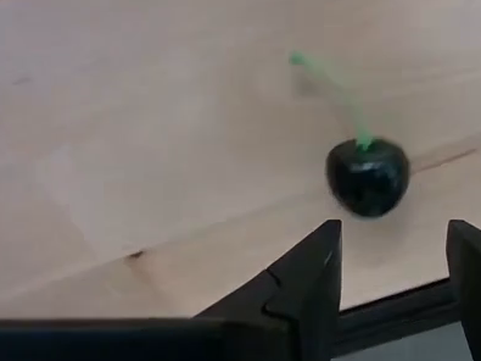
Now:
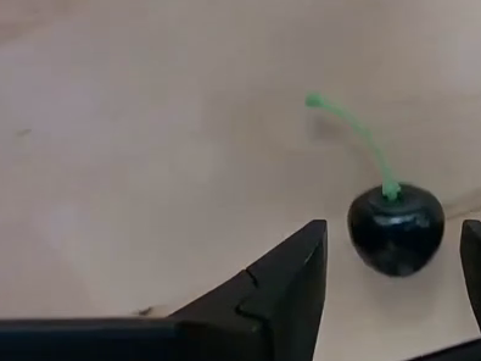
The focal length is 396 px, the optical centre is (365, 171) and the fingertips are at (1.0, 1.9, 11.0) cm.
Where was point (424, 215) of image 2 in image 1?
[392, 165]
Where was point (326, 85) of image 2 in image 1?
[308, 46]
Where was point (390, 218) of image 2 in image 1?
[361, 166]
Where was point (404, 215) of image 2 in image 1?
[374, 163]
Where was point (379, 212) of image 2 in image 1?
[352, 161]
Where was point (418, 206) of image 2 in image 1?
[387, 156]
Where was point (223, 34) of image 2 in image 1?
out of view
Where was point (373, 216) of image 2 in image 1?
[346, 164]
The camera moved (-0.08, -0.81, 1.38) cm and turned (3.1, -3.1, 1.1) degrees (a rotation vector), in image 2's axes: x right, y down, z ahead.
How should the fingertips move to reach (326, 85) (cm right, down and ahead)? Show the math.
Same point in image 1: (308, 46)
Lens distortion: small, but there's too little parallax to triangulate reliably
Estimated depth ≈ 11.2 cm
Right of the camera = (x - centre x) · depth / focal length = (326 - 365) · 11.2 / 396 = -1.1 cm
Down from the camera = (y - centre y) · depth / focal length = (85 - 171) · 11.2 / 396 = -2.4 cm
From the fingertips = (right, down, depth) - fingertips = (-1.1, -2.4, 11.2) - (1.0, 1.9, 11.0) = (-2.1, -4.3, 0.2) cm
Would the fingertips close on that exact spot? no
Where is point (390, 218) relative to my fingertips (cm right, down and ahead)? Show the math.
Same point in image 1: (361, 166)
Lens distortion: small
Without the rotation = (361, 166) rotated by (-3.1, 3.1, -1.1) degrees = (383, 187)
Parallax in y = 187 - 218 = -31 px
Pixels from centre = 187 - 171 = 16 px
Depth = (focal length · move down - pixels from centre · move ahead) / parallax = (396 · (-0.81) - 16 · 1.38) / (-31) = (-320.76 - 22.08) / (-31) = -342.84 / (-31) = 11.1 cm
Right of the camera = (x - centre x) · depth / focal length = (390 - 365) · 11.1 / 396 = 0.7 cm
Down from the camera = (y - centre y) · depth / focal length = (218 - 171) · 11.1 / 396 = 1.3 cm
From the fingertips = (right, down, depth) - fingertips = (0.7, 1.3, 11.1) - (1.0, 1.9, 11.0) = (-0.3, -0.6, 0.1) cm
Would the fingertips close on that exact spot? yes
